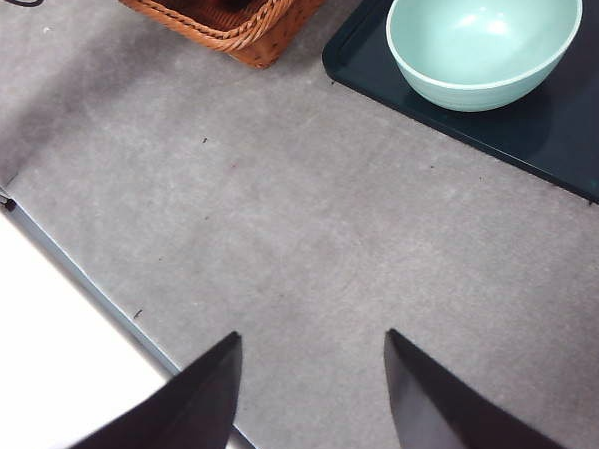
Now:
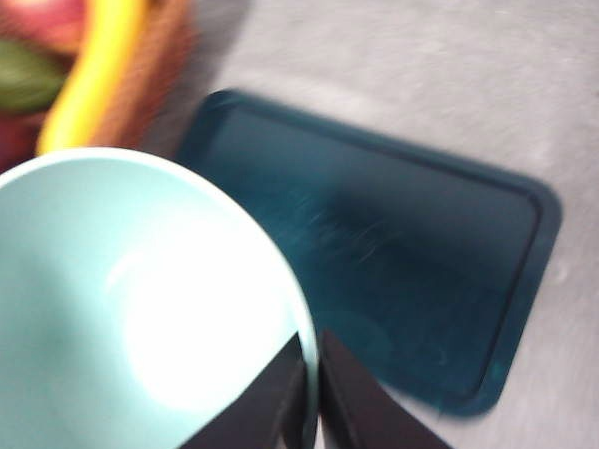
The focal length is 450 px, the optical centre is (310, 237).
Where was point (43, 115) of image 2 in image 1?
out of view
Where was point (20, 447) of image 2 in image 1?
out of view
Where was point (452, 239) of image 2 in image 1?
out of view
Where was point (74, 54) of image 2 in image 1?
out of view
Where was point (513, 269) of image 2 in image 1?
out of view
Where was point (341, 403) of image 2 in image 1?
on the gripper
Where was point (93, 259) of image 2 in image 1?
out of view
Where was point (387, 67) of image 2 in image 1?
out of view
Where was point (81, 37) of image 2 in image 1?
out of view
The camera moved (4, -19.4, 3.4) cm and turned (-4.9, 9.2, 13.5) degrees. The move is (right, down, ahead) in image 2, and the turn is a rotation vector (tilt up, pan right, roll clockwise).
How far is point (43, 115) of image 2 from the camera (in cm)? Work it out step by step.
Match in image 1: out of view, so can't triangulate
Estimated depth ≈ 36.3 cm
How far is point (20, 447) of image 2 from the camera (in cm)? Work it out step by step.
Match in image 1: out of view, so can't triangulate
Estimated depth ≈ 14.1 cm
